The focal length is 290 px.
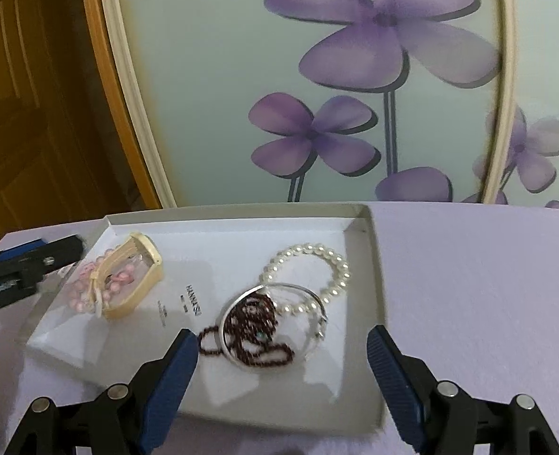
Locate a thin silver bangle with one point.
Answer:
(274, 323)

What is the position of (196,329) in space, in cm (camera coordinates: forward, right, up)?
(19.7, -6.1, -7.3)

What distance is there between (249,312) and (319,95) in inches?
19.07

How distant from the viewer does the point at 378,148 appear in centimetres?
58.8

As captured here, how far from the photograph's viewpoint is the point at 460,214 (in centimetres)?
26.4

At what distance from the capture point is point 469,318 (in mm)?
169

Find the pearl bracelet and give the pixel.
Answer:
(317,276)

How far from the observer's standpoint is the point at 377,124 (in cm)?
55.7

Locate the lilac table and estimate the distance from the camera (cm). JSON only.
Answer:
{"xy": [520, 304], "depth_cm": 16.6}

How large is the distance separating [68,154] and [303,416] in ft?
5.83

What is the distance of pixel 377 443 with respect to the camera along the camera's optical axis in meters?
0.12

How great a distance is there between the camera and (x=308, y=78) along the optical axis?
0.52m

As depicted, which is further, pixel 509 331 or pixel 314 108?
pixel 314 108

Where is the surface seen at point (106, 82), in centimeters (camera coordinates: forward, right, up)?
(52.2, -39.2, 34.2)

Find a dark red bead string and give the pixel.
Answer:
(251,332)

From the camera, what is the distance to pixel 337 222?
0.26 m

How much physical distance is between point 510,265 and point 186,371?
263mm

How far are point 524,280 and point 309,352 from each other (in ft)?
0.64

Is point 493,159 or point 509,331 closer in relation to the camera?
point 509,331

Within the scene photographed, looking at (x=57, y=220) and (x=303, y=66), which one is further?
(x=57, y=220)

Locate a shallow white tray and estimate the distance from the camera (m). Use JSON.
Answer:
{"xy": [359, 233], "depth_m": 0.250}

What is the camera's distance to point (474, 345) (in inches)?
5.96
